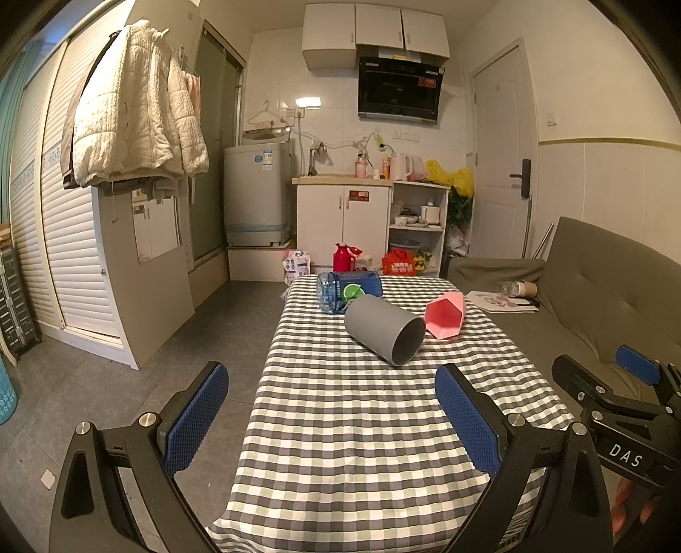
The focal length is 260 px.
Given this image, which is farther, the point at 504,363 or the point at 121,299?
the point at 121,299

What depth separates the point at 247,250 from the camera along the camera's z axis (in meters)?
1.97

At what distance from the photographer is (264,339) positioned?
1.30 meters

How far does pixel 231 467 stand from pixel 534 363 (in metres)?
0.97

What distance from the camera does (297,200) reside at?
1918 millimetres

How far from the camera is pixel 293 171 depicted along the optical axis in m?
2.11

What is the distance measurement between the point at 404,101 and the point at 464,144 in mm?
702

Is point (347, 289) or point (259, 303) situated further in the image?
point (259, 303)

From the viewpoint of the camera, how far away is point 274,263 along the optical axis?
199.3 centimetres

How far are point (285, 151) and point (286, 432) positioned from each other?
204.8 cm

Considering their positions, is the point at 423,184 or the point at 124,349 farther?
the point at 423,184

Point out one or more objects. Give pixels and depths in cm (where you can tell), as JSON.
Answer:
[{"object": "blue-labelled water bottle", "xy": [349, 292]}, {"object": "pink hexagonal cup", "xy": [445, 315], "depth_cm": 39.8}, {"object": "checked tablecloth", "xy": [362, 426], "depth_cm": 24.3}, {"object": "grey round cup", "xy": [385, 330], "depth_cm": 32.0}]

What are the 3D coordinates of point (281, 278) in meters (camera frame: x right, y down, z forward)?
(-0.389, -0.097, 2.034)

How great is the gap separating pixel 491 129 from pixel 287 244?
6.396ft

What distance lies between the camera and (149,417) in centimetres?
6.4

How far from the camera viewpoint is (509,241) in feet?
4.88

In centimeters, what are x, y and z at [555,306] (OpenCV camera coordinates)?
(103.0, 7.0, 86.7)

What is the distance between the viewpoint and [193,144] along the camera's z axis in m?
0.90
